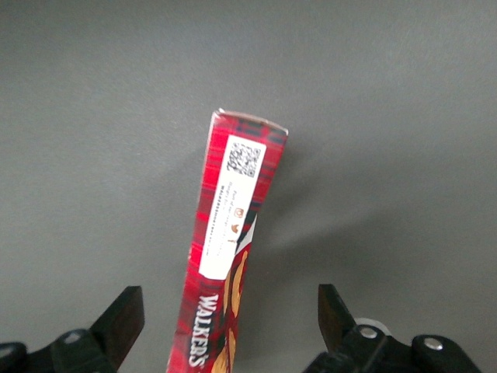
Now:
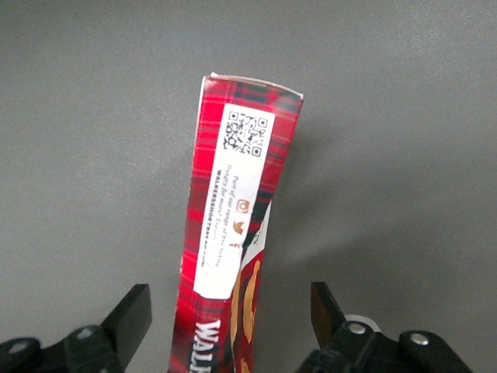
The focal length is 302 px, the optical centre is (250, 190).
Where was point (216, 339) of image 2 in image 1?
[214, 308]
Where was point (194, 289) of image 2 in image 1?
[199, 271]
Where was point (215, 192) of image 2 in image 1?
[219, 201]
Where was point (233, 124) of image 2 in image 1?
[235, 152]
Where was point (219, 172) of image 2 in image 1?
[222, 187]
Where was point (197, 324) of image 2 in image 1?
[201, 297]
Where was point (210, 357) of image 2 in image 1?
[209, 321]
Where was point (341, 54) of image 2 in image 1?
[325, 81]
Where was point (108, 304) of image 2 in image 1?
[115, 282]
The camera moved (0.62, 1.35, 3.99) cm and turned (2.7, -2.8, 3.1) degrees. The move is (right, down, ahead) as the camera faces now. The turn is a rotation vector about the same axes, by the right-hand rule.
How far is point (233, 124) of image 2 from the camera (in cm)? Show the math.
Match in image 1: (235, 152)
Lens distortion: small
Corrected for the turn = (235, 152) rotated by (-2.7, 2.8, -3.1) degrees = (248, 167)
Disparity in y = 167 - 124 = 43 px
Pixels from centre = 167 - 190 = -23 px
Depth = (focal length · move down - pixels from centre · move ahead) / disparity = (302 · 1.35 - (-23) · 3.99) / 43 = (407.7 - (-91.77)) / 43 = 499.47 / 43 = 11.6 cm
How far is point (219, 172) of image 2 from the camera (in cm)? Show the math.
Match in image 1: (222, 187)
Lens distortion: small
Corrected for the turn = (222, 187) rotated by (-2.7, 2.8, -3.1) degrees = (237, 202)
Disparity in y = 202 - 172 = 30 px
Pixels from centre = 202 - 190 = 12 px
Depth = (focal length · move down - pixels from centre · move ahead) / disparity = (302 · 1.35 - 12 · 3.99) / 30 = (407.7 - 47.88) / 30 = 359.82 / 30 = 12.0 cm
